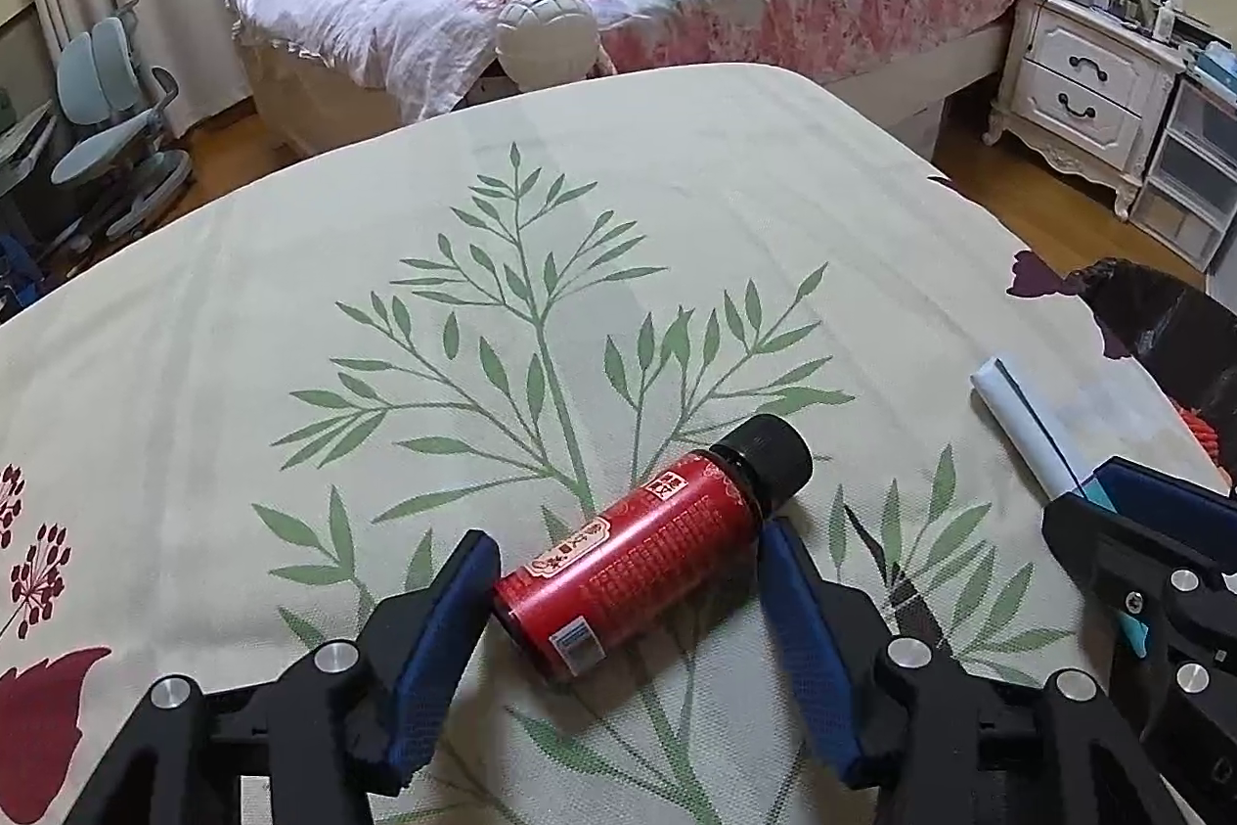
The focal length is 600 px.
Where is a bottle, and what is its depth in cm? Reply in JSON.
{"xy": [647, 551], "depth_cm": 10.6}
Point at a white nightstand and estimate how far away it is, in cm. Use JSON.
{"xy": [1087, 87], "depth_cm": 114.6}
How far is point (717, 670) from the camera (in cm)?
11.1
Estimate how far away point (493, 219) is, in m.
0.215
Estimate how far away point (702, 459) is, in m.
0.118
